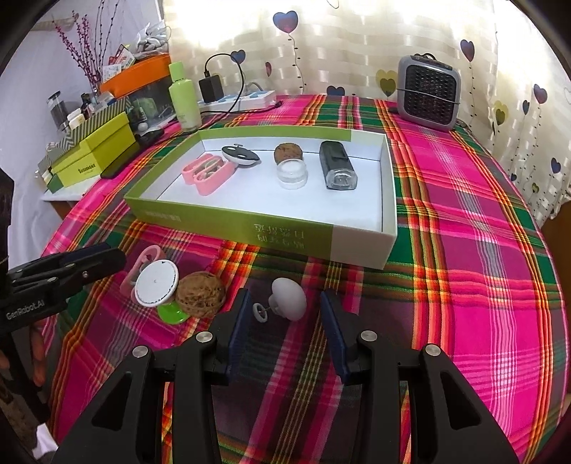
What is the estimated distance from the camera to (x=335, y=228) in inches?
4.81

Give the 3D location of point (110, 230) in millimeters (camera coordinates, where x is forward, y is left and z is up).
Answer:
(207, 212, 11)

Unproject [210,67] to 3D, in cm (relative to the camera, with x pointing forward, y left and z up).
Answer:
(47.1, 21.4, 50.5)

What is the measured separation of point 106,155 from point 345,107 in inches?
20.89

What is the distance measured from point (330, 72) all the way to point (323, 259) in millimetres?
505

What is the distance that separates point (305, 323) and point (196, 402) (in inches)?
3.36

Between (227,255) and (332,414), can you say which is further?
(227,255)

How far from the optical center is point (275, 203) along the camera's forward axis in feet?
0.63

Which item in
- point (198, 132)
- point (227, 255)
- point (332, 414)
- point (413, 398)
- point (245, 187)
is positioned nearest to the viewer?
point (413, 398)

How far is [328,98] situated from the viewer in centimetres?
41.7

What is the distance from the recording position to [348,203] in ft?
0.59

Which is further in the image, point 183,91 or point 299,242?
point 183,91

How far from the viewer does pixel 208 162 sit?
230 mm

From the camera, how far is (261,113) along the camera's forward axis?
0.38m

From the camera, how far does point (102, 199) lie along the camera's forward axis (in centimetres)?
26.6

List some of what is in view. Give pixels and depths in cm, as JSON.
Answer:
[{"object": "tabletop", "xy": [463, 250], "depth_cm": 13.4}]

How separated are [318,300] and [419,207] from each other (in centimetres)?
12.6

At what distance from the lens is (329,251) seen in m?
0.14
